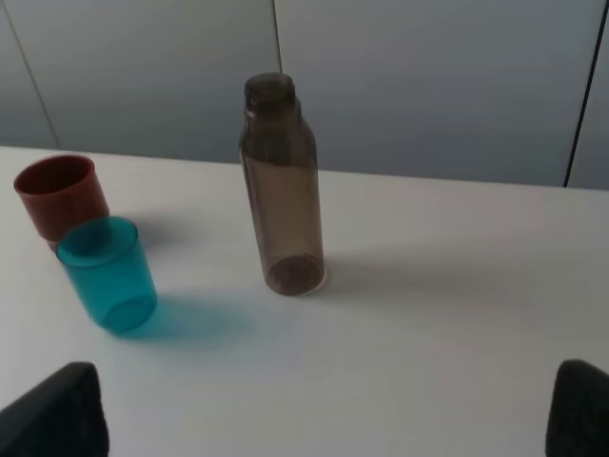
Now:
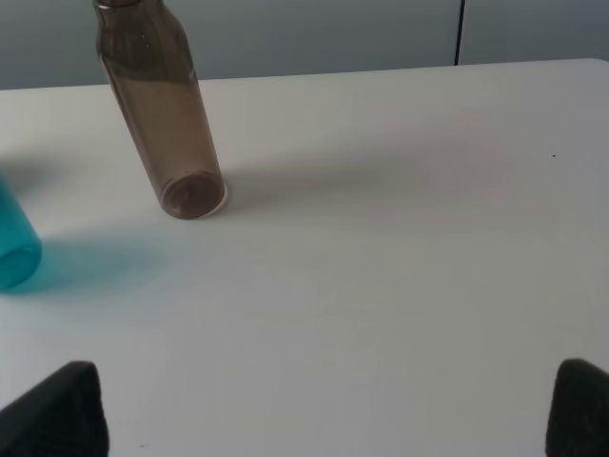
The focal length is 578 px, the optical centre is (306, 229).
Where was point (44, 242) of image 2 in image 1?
[159, 296]
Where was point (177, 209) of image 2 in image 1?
[278, 285]
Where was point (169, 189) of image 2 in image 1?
[274, 266]
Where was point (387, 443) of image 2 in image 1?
out of view
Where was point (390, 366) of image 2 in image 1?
out of view
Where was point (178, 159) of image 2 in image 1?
[288, 242]
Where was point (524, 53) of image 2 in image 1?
out of view
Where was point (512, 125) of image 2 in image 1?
out of view
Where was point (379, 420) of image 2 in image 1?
out of view
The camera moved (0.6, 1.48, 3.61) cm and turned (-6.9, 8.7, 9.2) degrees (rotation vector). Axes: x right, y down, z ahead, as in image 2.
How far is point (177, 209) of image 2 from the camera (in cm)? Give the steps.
Match in image 1: (278, 285)
Lens distortion: small
Without the rotation = (278, 285) rotated by (6.9, -8.7, -9.2) degrees = (193, 227)
Parallax in y = 227 - 209 = 18 px
Pixels from centre = 227 - 229 = -2 px
Depth = (focal length * move down - pixels from centre * move ahead) / parallax = (578 * 1.48 - (-2) * 3.61) / 18 = (855.44 - (-7.22)) / 18 = 862.66 / 18 = 47.9 cm
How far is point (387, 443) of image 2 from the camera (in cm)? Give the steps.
Match in image 1: out of view, so can't triangulate
Depth by eye ~ 33.6 cm
